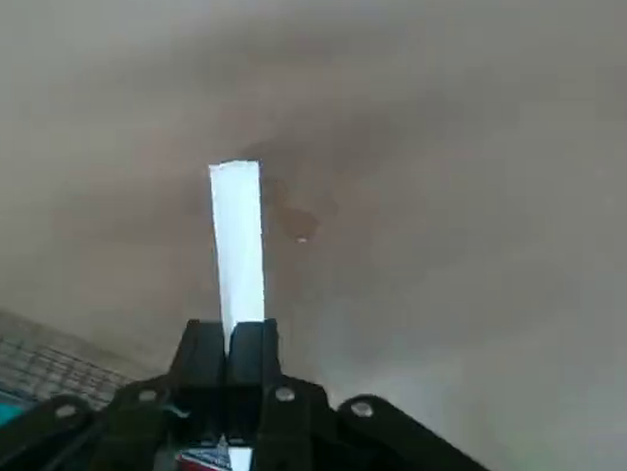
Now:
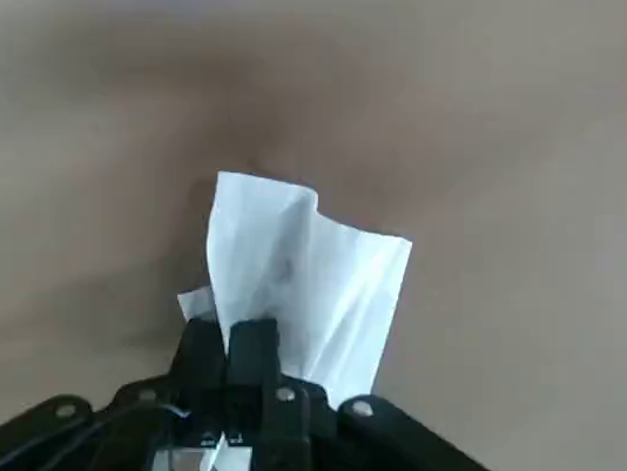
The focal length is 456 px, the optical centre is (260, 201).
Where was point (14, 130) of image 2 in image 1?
[134, 91]
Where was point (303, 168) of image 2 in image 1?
[283, 126]
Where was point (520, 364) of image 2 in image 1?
[420, 270]
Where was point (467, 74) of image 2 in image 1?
[378, 81]
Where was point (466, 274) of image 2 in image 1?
[381, 202]
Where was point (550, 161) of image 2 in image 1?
[431, 136]
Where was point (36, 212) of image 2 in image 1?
[139, 136]
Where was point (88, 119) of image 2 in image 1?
[172, 88]
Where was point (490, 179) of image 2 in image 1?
[394, 143]
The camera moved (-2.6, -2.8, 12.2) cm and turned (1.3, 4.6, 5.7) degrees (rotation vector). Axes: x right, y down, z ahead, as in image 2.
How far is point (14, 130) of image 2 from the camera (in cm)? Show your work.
In image 1: (134, 91)
Lens distortion: small
Without the rotation = (134, 91) rotated by (-1.3, -4.6, -5.7) degrees = (84, 114)
Shift in x = 84 - 14 = 70 px
Pixels from centre = 84 - 260 = -176 px
Depth = (focal length * move right - pixels from centre * move ahead) / shift = (456 * (-2.6) - (-176) * 12.2) / 70 = (-1185.6 - (-2147.2)) / 70 = 961.6 / 70 = 13.7 cm
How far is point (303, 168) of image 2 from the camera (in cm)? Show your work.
In image 1: (283, 126)
Lens distortion: small
Without the rotation = (283, 126) rotated by (-1.3, -4.6, -5.7) degrees = (239, 137)
Shift in x = 239 - 303 = -64 px
Pixels from centre = 239 - 260 = -21 px
Depth = (focal length * move right - pixels from centre * move ahead) / shift = (456 * (-2.6) - (-21) * 12.2) / (-64) = (-1185.6 - (-256.2)) / (-64) = -929.4 / (-64) = 14.5 cm
